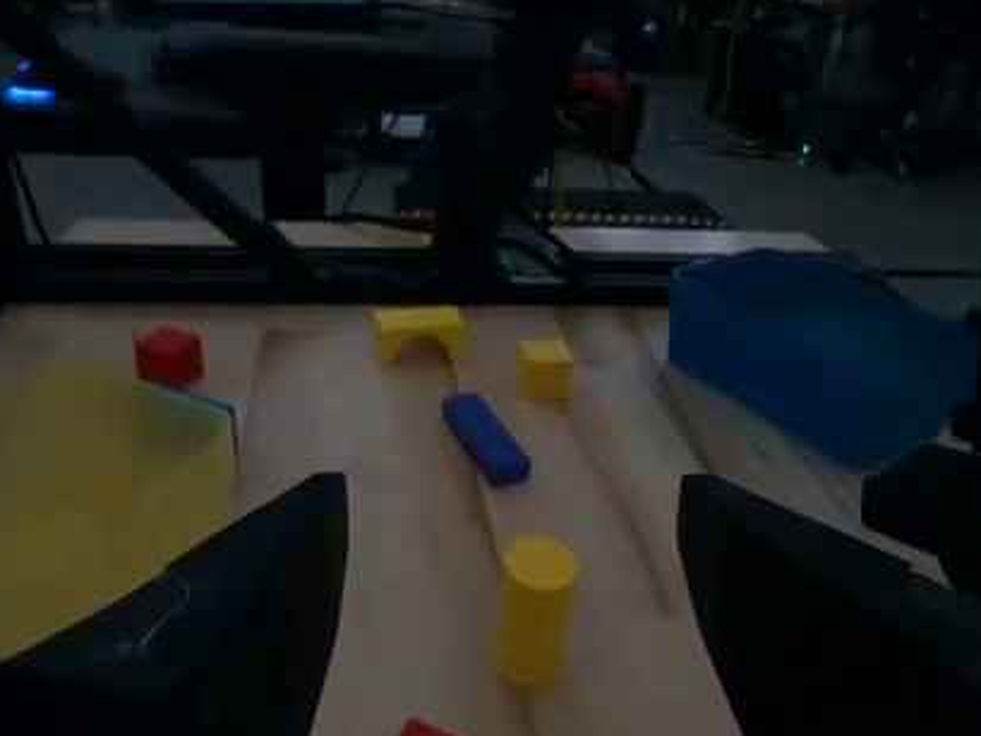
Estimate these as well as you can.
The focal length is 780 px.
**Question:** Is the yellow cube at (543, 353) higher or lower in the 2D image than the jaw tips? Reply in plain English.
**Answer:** The yellow cube at (543, 353) is higher in the 2D image.

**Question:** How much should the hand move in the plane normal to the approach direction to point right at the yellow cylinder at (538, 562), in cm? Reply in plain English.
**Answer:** The in-plane displacement from the gripper axis to the yellow cylinder at (538, 562) amounts to 2.6 centimeters to the right and 12.5 centimeters down.

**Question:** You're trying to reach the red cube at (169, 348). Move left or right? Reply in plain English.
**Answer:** With respect to the fingers, the red cube at (169, 348) is located on the left.

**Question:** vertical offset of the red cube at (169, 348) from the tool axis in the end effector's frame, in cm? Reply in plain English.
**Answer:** The up/down offset of the red cube at (169, 348) from the tool axis, in the end effector's frame, is 10.4 centimeters down.

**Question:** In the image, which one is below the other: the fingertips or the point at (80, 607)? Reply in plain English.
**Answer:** The point at (80, 607) appears below the fingertips in the image.

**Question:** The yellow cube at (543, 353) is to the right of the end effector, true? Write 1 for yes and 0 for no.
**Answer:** 1

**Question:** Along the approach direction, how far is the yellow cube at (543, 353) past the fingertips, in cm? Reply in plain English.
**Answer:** Only counting the approach direction, the yellow cube at (543, 353) is forward of the fingertip plane by 39.9 centimeters.

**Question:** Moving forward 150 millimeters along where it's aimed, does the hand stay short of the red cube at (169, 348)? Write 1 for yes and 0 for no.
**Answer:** 1

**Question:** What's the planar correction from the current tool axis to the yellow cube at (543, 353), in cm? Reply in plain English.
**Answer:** The in-plane displacement from the gripper axis to the yellow cube at (543, 353) amounts to 5.4 centimeters to the right and 11.6 centimeters down.

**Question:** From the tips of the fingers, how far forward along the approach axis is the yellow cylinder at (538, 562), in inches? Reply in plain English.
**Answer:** Counting only the direction the gripper points, the yellow cylinder at (538, 562) is ahead of the jaw tips by 6.7 inches.

